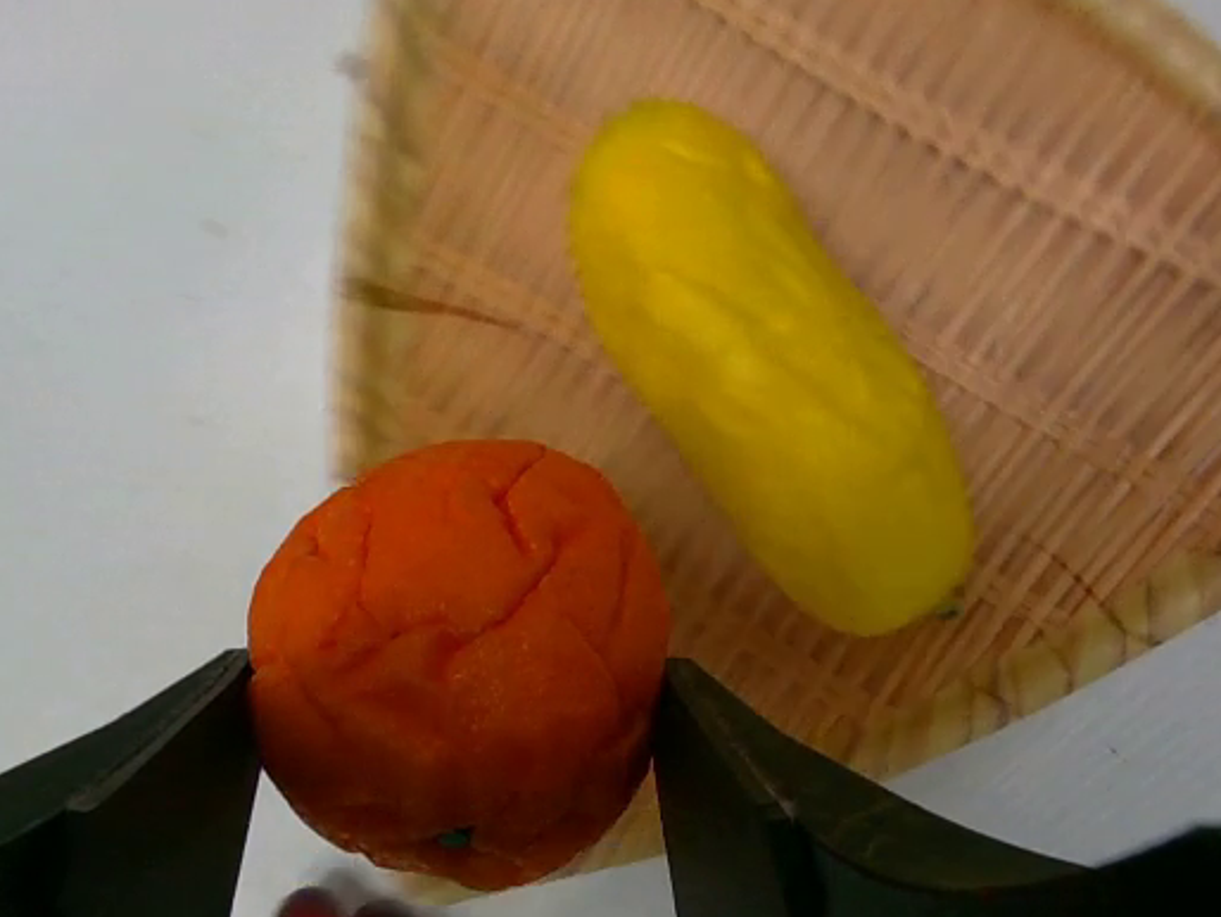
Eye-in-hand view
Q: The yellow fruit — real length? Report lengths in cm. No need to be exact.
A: Estimated 12 centimetres.
